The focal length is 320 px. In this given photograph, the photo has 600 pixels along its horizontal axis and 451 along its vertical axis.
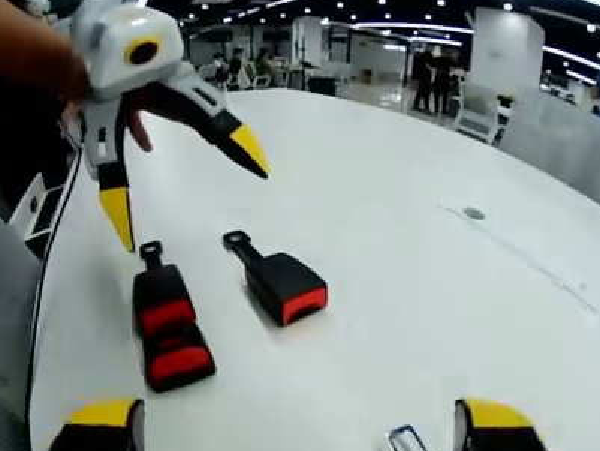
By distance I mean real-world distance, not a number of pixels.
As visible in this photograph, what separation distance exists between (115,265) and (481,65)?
6354 mm

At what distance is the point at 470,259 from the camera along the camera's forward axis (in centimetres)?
34.7

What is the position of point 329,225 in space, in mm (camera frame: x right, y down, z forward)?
(38, 0, 402)

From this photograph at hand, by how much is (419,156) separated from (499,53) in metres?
5.67

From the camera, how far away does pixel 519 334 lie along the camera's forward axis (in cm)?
24.2

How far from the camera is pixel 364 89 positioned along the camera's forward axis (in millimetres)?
5963

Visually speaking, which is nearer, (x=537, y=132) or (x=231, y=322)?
(x=231, y=322)

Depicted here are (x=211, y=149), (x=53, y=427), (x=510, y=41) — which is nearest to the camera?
(x=53, y=427)

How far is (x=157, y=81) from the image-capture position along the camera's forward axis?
226 millimetres

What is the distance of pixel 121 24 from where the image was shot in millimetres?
158

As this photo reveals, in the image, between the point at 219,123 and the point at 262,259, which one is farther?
the point at 262,259

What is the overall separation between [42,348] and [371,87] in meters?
6.74

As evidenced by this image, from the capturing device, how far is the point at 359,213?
0.43 m

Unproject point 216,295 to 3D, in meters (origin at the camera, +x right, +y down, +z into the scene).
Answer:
(-0.079, 0.065, 0.285)

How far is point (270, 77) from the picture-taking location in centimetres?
553.9

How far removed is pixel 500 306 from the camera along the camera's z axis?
0.910 feet

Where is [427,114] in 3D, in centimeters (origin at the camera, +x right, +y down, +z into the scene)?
(226.5, -202.8, 509.9)

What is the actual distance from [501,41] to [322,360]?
634.5 centimetres

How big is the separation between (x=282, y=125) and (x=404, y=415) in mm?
861

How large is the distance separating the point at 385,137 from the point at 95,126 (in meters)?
0.77

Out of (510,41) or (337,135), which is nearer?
(337,135)

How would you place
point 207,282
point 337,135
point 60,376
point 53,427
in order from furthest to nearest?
point 337,135, point 207,282, point 60,376, point 53,427

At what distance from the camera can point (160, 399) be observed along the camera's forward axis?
0.609ft
